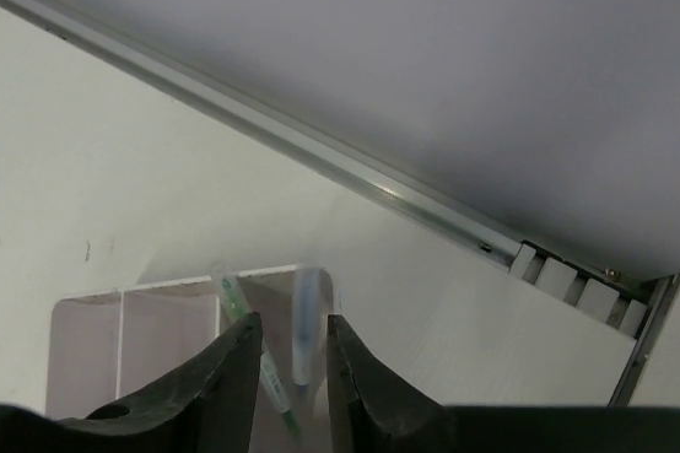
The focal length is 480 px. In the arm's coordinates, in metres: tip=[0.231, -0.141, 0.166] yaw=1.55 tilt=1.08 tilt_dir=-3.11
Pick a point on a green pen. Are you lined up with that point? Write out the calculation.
Green pen: pixel (232, 296)
Spot straight below the gripper: (325, 347)
Error right in the image ≈ -0.027 m
Error up in the image ≈ 0.014 m
Image right, in the arm's axes = (cos(yaw), sin(yaw)) = (cos(1.55), sin(1.55)) = (0.021, 1.000)
Image up, in the arm's axes = (-sin(yaw), cos(yaw)) = (-1.000, 0.021)
Move = error right × image right + error up × image up = -0.027 × (0.021, 1.000) + 0.014 × (-1.000, 0.021) = (-0.015, -0.027) m
Target = tip + move = (0.231, -0.141) + (-0.015, -0.027) = (0.216, -0.168) m
Distance to move = √((-0.015)² + (-0.027)²) = 0.031 m
Lined up (within 0.02 m)? 0.031 ≥ 0.02, so no
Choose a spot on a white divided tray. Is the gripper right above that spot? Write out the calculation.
White divided tray: pixel (85, 344)
Spot straight below the gripper: (325, 347)
Error right in the image ≈ -0.129 m
Error up in the image ≈ -0.001 m
Image right, in the arm's axes = (cos(yaw), sin(yaw)) = (cos(1.55), sin(1.55)) = (0.021, 1.000)
Image up, in the arm's axes = (-sin(yaw), cos(yaw)) = (-1.000, 0.021)
Move = error right × image right + error up × image up = -0.129 × (0.021, 1.000) + (-0.001) × (-1.000, 0.021) = (-0.002, -0.129) m
Target = tip + move = (0.231, -0.141) + (-0.002, -0.129) = (0.229, -0.270) m
Distance to move = √((-0.002)² + (-0.129)²) = 0.129 m
Lined up (within 0.02 m)? 0.129 ≥ 0.02, so no
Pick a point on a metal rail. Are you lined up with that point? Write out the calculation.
Metal rail: pixel (276, 135)
Spot straight below the gripper: (325, 347)
Error right in the image ≈ -0.036 m
Error up in the image ≈ 0.151 m
Image right, in the arm's axes = (cos(yaw), sin(yaw)) = (cos(1.55), sin(1.55)) = (0.021, 1.000)
Image up, in the arm's axes = (-sin(yaw), cos(yaw)) = (-1.000, 0.021)
Move = error right × image right + error up × image up = -0.036 × (0.021, 1.000) + 0.151 × (-1.000, 0.021) = (-0.152, -0.033) m
Target = tip + move = (0.231, -0.141) + (-0.152, -0.033) = (0.079, -0.174) m
Distance to move = √((-0.152)² + (-0.033)²) = 0.156 m
Lined up (within 0.02 m)? 0.156 ≥ 0.02, so no
